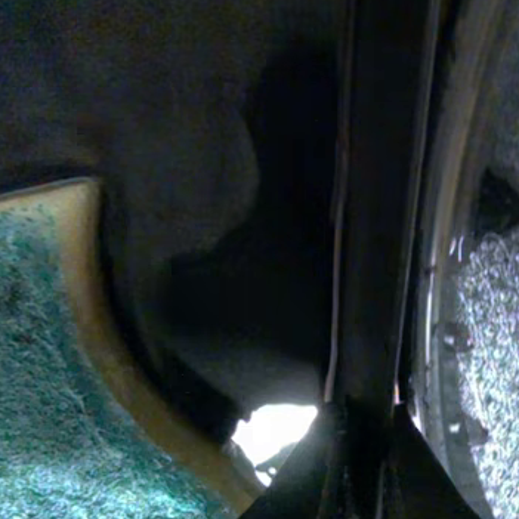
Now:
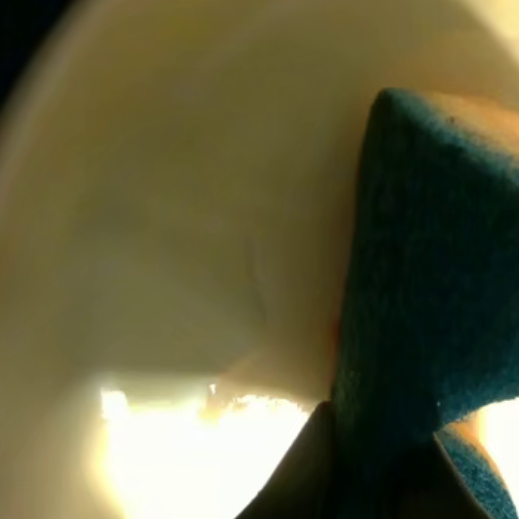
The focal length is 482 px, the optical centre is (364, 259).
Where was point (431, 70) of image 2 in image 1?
out of view
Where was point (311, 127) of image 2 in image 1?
out of view
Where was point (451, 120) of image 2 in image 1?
out of view
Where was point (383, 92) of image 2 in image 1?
out of view
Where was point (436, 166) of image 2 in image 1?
out of view
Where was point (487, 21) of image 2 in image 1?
out of view
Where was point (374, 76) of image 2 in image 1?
out of view
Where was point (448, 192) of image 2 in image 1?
out of view
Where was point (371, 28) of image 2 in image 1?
out of view
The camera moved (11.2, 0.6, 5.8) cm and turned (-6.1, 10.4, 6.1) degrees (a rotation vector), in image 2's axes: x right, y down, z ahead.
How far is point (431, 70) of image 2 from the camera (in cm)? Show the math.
Same point in image 1: out of view, so can't triangulate
Depth ≈ 8.8 cm
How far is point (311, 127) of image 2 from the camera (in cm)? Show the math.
Same point in image 1: out of view, so can't triangulate
Depth ≈ 8.5 cm
